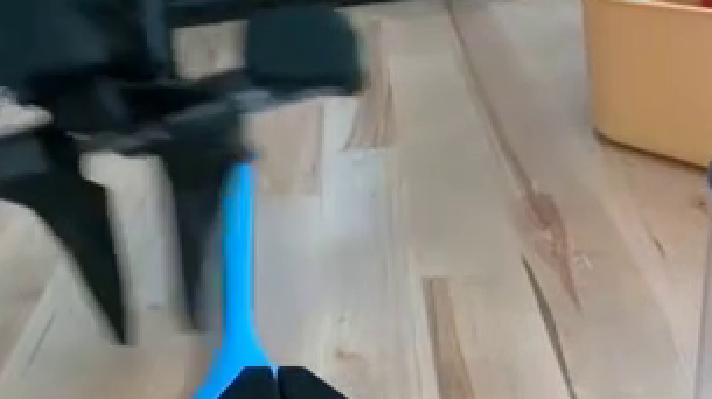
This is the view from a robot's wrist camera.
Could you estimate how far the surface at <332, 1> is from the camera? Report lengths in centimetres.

About 69.4 centimetres

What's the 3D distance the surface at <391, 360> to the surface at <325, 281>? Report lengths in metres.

About 0.060 metres

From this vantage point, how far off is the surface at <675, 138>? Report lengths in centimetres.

About 40.6 centimetres

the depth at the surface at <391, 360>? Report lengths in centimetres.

About 29.4 centimetres

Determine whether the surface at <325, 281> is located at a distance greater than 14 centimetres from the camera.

Yes

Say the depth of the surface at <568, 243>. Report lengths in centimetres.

About 35.5 centimetres

